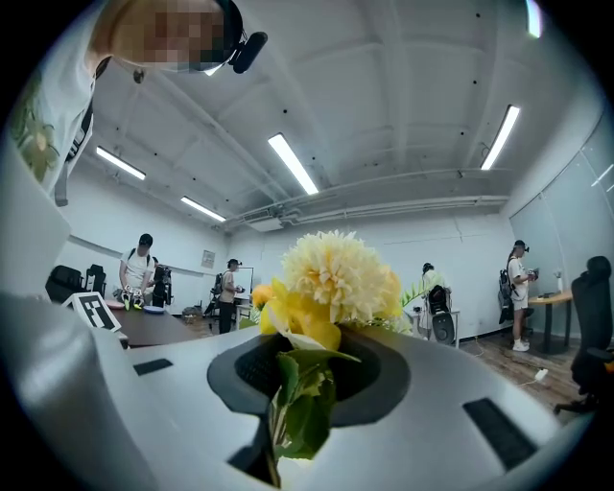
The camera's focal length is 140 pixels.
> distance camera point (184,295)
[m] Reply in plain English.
3.70 meters.
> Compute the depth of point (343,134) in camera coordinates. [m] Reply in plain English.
Depth: 2.40 meters.
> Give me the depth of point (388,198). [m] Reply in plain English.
The camera is 3.33 meters from point (388,198).
